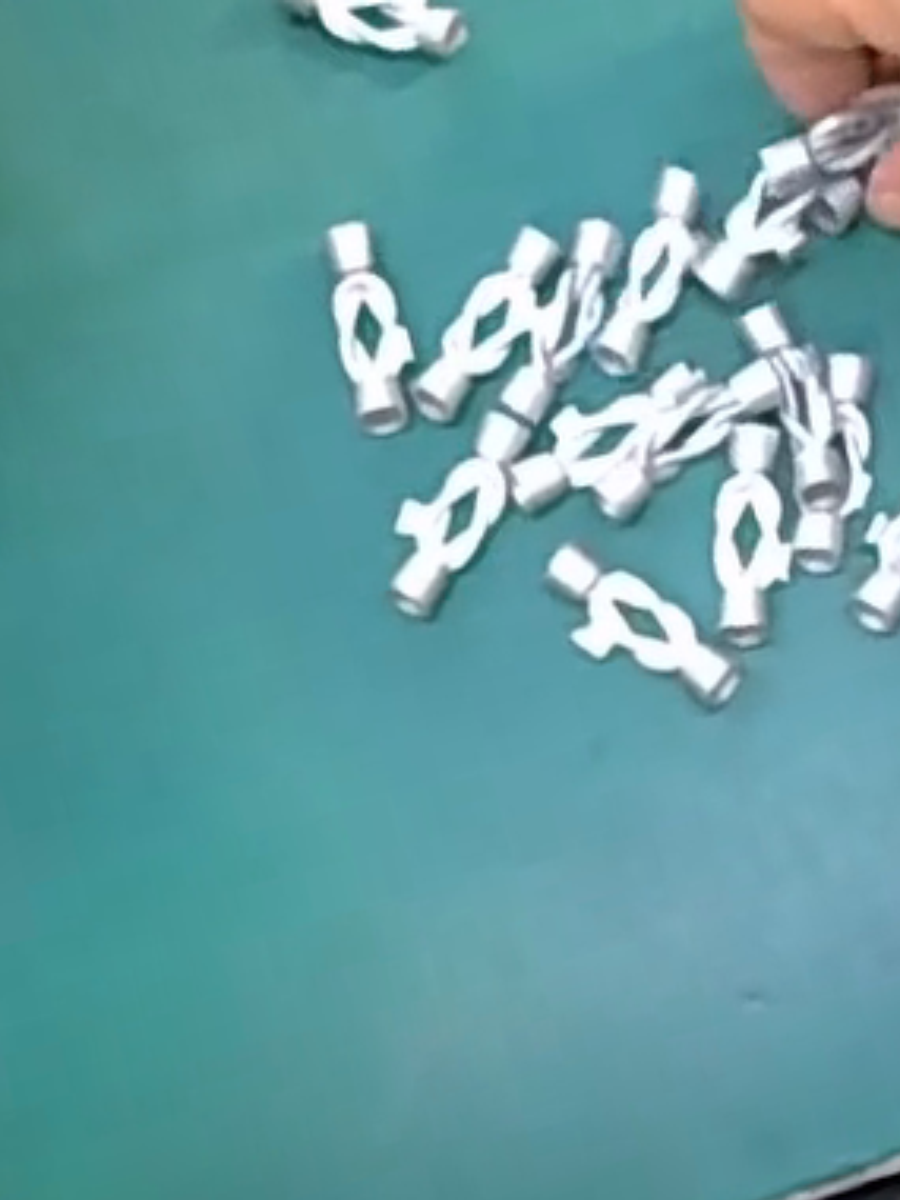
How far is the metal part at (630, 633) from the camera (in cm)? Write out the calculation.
Endpoints: (545, 578), (739, 673)
True span ≈ 3.6 cm
Span in the image = √((739 - 545)² + (673 - 578)²) = 216 px
Focal length ≈ 1900 px
Distance from the camera = focal length × true span / span in the image = 1900 × 3.6 / 216 = 31.7 cm
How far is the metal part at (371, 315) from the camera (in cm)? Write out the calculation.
Endpoints: (338, 224), (399, 431)
True span ≈ 3.8 cm
Span in the image = √((399 - 338)² + (431 - 224)²) = 216 px
Distance from the camera = focal length × true span / span in the image = 1900 × 3.8 / 216 = 33.4 cm
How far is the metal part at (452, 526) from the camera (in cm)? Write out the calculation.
Endpoints: (525, 425), (392, 595)
True span ≈ 3.7 cm
Span in the image = √((525 - 392)² + (595 - 425)²) = 216 px
Distance from the camera = focal length × true span / span in the image = 1900 × 3.7 / 216 = 32.5 cm
